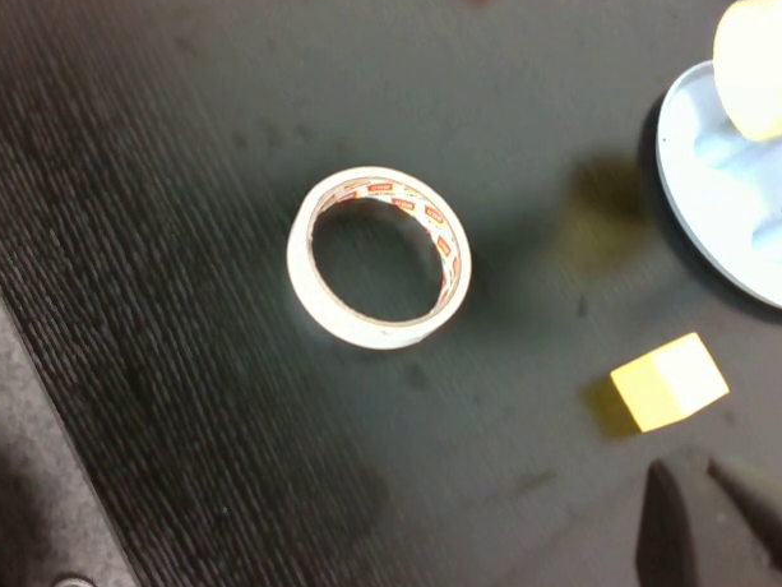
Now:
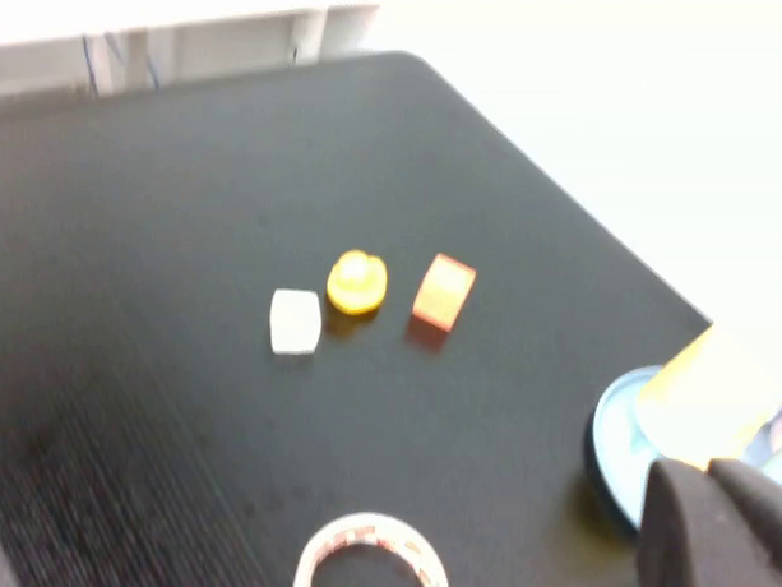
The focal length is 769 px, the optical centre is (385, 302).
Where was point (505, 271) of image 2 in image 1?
out of view
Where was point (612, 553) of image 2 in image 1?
[652, 255]
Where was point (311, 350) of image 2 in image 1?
out of view
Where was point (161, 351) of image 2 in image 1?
out of view
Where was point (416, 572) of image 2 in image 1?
[434, 240]
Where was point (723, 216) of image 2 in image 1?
out of view
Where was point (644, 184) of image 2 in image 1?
out of view
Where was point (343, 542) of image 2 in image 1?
[353, 195]
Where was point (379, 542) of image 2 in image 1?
[394, 202]
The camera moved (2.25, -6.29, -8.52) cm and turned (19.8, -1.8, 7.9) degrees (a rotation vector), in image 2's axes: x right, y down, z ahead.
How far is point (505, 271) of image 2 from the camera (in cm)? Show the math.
Match in image 1: out of view, so can't triangulate
Estimated depth ≈ 67.2 cm
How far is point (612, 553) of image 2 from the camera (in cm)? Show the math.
Match in image 1: (652, 255)
Lens distortion: small
Corrected for the turn = (652, 255) rotated by (-19.8, 1.8, -7.9) degrees = (698, 486)
Parallax in x = 698 - 612 = 86 px
Pixels from centre = 698 - 385 = 313 px
Depth = (focal length * move right - pixels from centre * move ahead) / parallax = (769 * 2.25 - 313 * (-8.52)) / 86 = (1730.25 - (-2666.76)) / 86 = 4397.01 / 86 = 51.1 cm
